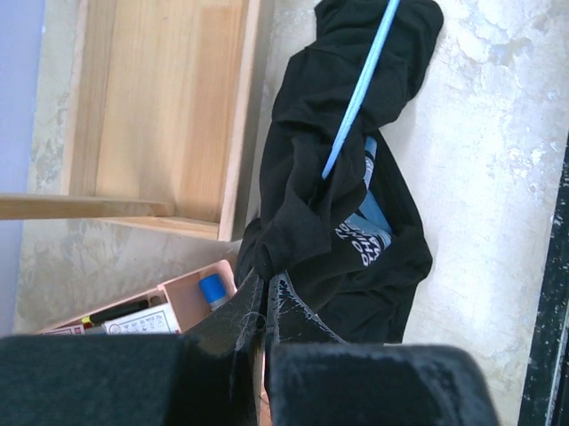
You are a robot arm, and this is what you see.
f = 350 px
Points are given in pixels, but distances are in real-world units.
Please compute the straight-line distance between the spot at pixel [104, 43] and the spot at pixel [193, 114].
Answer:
Approximately 6.1 in
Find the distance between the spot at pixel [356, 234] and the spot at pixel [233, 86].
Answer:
Approximately 10.5 in
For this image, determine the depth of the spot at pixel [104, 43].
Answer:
Approximately 18.1 in
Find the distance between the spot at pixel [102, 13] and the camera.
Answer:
Approximately 17.7 in
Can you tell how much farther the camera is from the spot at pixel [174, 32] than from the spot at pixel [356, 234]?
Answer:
Approximately 6.1 in
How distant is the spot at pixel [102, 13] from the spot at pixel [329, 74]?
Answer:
Approximately 12.8 in
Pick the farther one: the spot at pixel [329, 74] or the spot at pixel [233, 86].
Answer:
The spot at pixel [233, 86]
